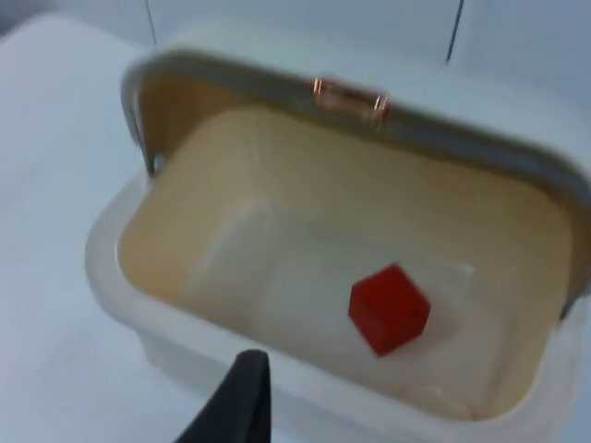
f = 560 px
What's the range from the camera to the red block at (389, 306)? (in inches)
18.5
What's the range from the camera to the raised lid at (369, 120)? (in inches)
12.5
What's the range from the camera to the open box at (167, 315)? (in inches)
15.1
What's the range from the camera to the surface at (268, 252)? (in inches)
22.6
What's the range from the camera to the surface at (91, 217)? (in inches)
24.4
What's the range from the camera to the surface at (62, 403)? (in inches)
19.2
